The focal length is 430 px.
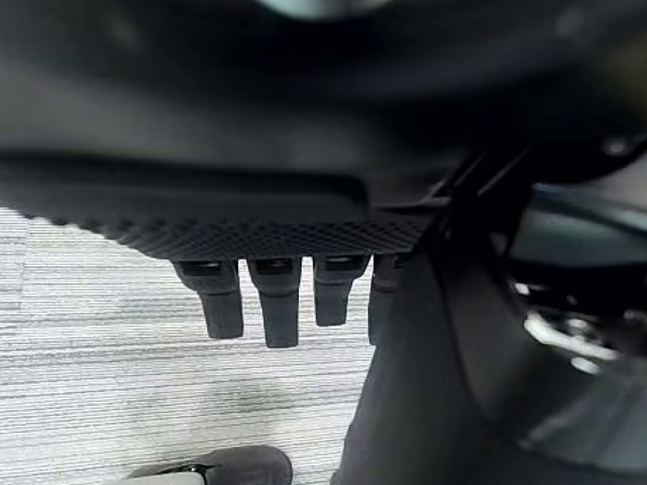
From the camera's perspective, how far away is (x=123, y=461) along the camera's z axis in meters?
0.474

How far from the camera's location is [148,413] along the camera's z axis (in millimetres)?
493

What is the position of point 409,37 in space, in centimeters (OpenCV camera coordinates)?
(0.9, -2.1, 4.8)

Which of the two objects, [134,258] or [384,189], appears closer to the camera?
[384,189]

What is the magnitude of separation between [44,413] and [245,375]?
23.6 centimetres

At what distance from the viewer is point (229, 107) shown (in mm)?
52

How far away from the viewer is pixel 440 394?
5.8 cm

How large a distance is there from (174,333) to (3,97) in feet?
1.689

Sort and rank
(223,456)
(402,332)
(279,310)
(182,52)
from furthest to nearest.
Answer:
(223,456), (279,310), (402,332), (182,52)

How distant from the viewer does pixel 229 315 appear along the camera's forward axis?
0.150 meters

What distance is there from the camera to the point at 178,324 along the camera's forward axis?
527 millimetres

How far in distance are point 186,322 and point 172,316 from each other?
1.9 cm

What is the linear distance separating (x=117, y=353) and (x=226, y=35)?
542 millimetres

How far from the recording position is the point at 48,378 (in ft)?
1.595

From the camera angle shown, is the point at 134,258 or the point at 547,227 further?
the point at 134,258

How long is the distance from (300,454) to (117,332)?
275 mm

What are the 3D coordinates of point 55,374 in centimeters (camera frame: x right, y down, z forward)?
(-31.9, 15.7, 48.9)

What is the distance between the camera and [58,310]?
50.9 centimetres

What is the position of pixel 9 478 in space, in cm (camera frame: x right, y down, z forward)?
(-35.8, 26.8, 45.1)

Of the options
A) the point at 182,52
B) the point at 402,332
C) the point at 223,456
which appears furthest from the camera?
the point at 223,456

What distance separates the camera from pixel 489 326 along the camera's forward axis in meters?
0.053

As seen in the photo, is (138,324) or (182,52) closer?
(182,52)

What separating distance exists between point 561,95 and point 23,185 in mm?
69
